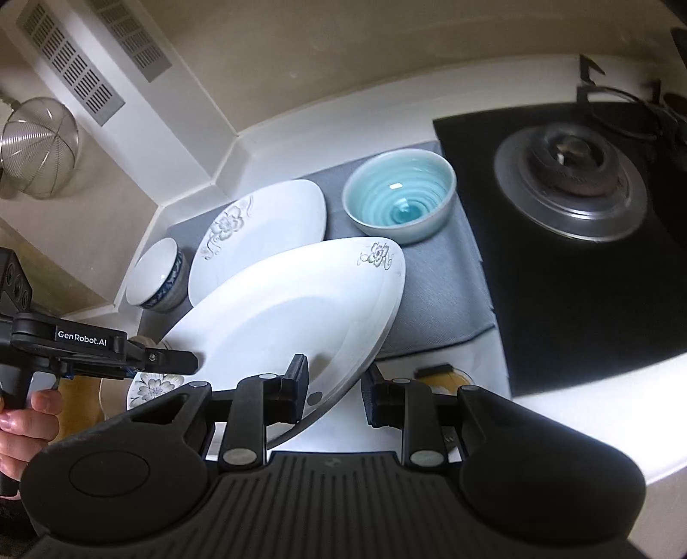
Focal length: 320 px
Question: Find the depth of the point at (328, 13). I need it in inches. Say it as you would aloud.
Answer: Fifteen inches

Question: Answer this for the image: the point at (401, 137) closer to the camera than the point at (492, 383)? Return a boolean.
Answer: False

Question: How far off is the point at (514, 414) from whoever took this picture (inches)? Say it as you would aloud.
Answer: Three inches

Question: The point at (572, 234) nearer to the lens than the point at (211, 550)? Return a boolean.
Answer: False

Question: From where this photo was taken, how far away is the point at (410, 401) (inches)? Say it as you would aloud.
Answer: Three inches

